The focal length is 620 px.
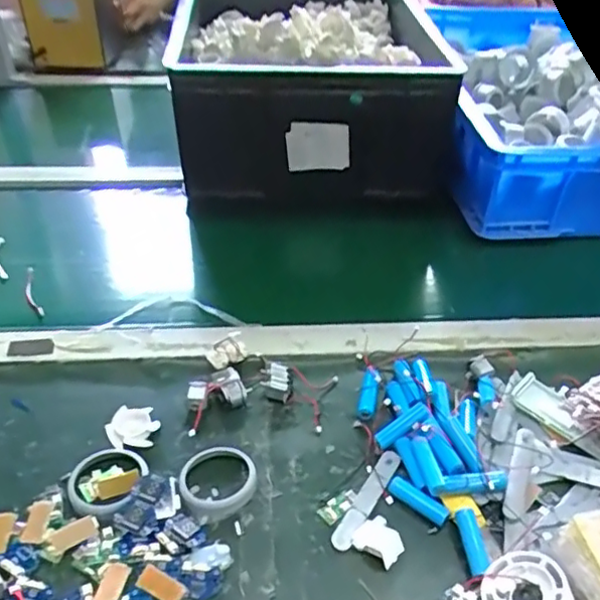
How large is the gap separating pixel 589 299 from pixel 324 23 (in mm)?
479

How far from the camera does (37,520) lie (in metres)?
0.449

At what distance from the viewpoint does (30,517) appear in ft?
1.482

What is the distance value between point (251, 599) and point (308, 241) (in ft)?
1.658

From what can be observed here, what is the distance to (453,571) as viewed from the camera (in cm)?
42.8

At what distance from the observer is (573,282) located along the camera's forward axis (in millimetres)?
783

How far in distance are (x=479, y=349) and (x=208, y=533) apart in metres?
0.307

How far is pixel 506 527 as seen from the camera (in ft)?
1.470

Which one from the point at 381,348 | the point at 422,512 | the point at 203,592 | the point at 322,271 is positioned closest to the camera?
the point at 203,592

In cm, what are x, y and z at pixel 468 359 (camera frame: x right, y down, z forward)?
(16.0, 5.7, 58.0)

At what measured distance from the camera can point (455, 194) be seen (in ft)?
2.571

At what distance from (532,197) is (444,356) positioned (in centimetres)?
26.1

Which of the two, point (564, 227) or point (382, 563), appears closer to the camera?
point (382, 563)

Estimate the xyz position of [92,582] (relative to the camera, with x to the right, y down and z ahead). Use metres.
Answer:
(-0.139, 0.189, 0.416)

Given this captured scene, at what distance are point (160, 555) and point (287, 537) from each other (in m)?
0.089

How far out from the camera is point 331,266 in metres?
0.834

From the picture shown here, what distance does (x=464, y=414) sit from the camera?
52.3cm

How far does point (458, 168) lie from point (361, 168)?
12.1cm

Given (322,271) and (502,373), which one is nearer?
(502,373)

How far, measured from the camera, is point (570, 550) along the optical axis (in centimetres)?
40.1

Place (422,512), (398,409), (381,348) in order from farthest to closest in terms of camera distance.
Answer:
(381,348)
(398,409)
(422,512)

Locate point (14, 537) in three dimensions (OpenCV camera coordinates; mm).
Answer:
(-199, 166, 439)

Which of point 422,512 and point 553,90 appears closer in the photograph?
point 422,512
